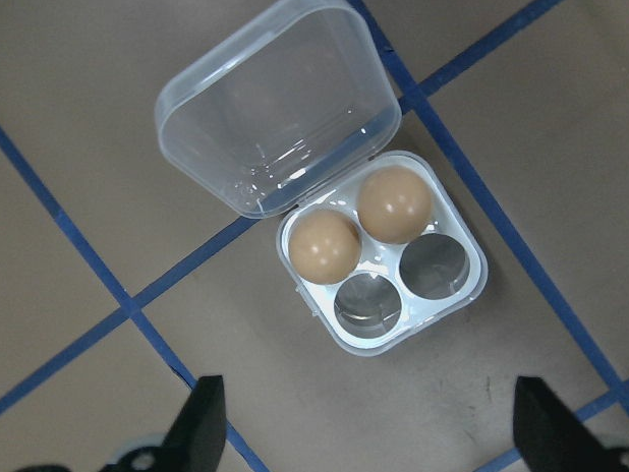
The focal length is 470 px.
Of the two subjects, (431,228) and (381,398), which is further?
(381,398)

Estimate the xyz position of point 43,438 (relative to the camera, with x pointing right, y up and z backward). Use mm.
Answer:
(-205, -153, -357)

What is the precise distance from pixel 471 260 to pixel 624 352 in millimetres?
128

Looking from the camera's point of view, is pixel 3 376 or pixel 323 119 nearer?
pixel 323 119

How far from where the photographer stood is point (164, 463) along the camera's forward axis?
0.344 ft

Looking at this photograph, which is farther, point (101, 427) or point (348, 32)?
point (101, 427)

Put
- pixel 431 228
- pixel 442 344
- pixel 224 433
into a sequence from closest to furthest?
pixel 224 433, pixel 431 228, pixel 442 344

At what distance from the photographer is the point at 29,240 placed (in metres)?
0.329

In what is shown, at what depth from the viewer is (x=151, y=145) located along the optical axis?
310mm

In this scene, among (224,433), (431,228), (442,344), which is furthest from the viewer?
(442,344)

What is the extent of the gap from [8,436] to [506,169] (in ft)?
1.338

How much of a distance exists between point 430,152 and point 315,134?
0.239ft

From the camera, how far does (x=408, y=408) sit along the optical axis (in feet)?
1.062

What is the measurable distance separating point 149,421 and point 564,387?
11.46 inches

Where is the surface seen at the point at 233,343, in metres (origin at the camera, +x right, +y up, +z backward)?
(-0.056, -0.075, -0.329)

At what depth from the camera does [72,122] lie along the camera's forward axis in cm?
31.3

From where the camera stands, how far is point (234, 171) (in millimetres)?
297

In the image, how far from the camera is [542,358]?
30.8 cm

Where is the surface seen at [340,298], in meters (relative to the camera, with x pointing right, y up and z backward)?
(0.016, -0.039, -0.293)

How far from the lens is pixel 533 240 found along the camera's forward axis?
0.972 feet

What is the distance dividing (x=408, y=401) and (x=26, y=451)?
0.291 meters

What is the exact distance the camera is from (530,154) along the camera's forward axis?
0.288m

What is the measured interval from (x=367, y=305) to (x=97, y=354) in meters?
0.199
